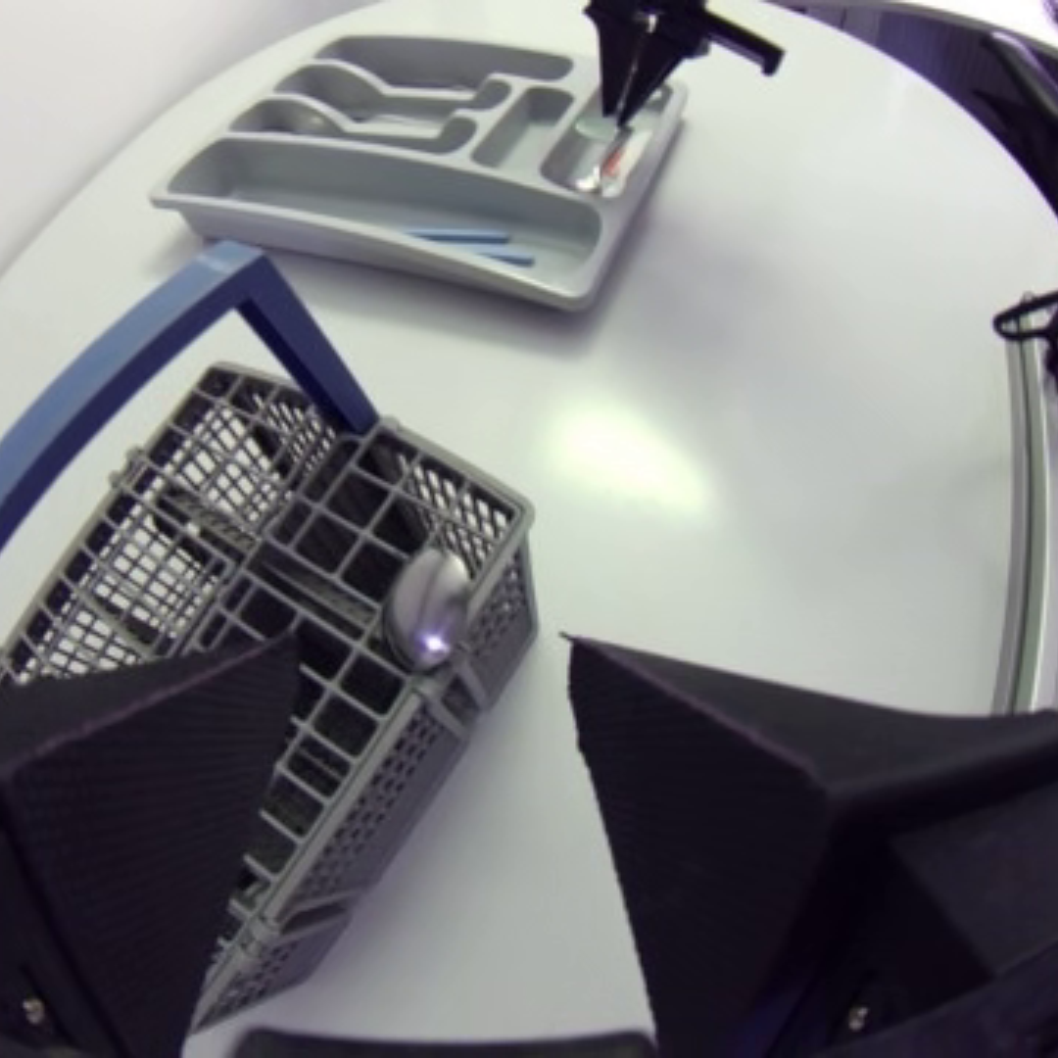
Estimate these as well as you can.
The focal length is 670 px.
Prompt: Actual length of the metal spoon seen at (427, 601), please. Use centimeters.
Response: around 3.5 cm

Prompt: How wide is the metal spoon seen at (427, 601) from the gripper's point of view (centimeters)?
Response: around 2.3 cm

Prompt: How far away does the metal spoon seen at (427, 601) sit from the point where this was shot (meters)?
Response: around 0.177 m

